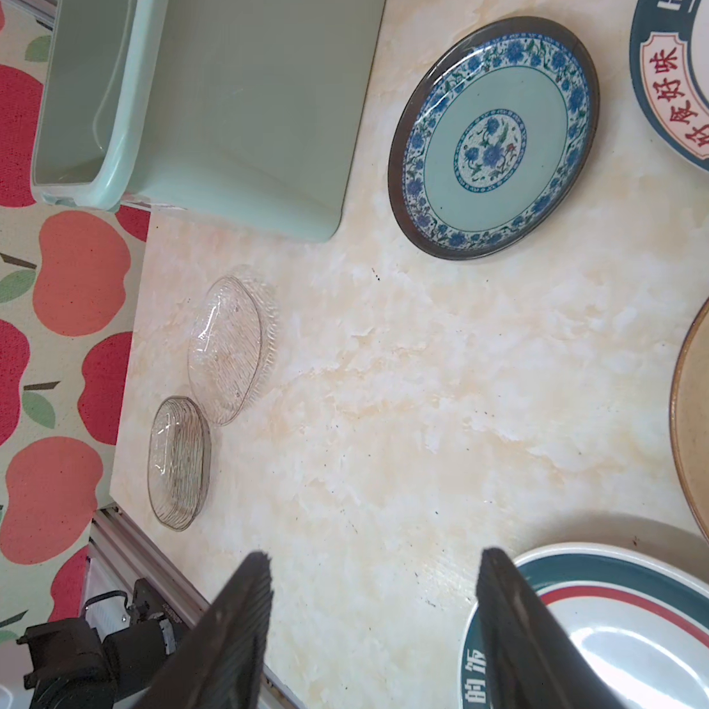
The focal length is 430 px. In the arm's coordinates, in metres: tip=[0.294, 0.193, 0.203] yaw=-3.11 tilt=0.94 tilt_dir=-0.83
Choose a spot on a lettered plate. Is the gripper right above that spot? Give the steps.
Lettered plate: at (695, 667)
Where the gripper would land: (599, 478)
Offset right in the picture ≈ 0.033 m
Offset up in the picture ≈ -0.078 m
Picture right, in the arm's axes = (cos(yaw), sin(yaw)) = (cos(-3.11), sin(-3.11)) = (-1.000, -0.032)
Picture up, in the arm's axes = (-sin(yaw), cos(yaw)) = (0.032, -1.000)
Move = offset right · picture right + offset up · picture up = 0.033 · (-1.000, -0.032) + (-0.078) · (0.032, -1.000) = (-0.035, 0.077) m
Goal = tip + move = (0.294, 0.193) + (-0.035, 0.077) = (0.259, 0.270) m
Length of the move = √((-0.035)² + 0.077²) = 0.085 m
Lined up (within 0.02 m)? 0.085 ≥ 0.02, so no
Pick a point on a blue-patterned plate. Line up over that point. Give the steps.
Blue-patterned plate: at (495, 131)
Where the gripper would land: (599, 478)
Offset right in the picture ≈ -0.041 m
Offset up in the picture ≈ 0.211 m
Picture right, in the arm's axes = (cos(yaw), sin(yaw)) = (cos(-3.11), sin(-3.11)) = (-1.000, -0.032)
Picture up, in the arm's axes = (-sin(yaw), cos(yaw)) = (0.032, -1.000)
Move = offset right · picture right + offset up · picture up = -0.041 · (-1.000, -0.032) + 0.211 · (0.032, -1.000) = (0.048, -0.210) m
Goal = tip + move = (0.294, 0.193) + (0.048, -0.210) = (0.342, -0.017) m
Length of the move = √(0.048² + (-0.210)²) = 0.215 m
Lined up before the move (within 0.02 m)? 0.215 ≥ 0.02, so no
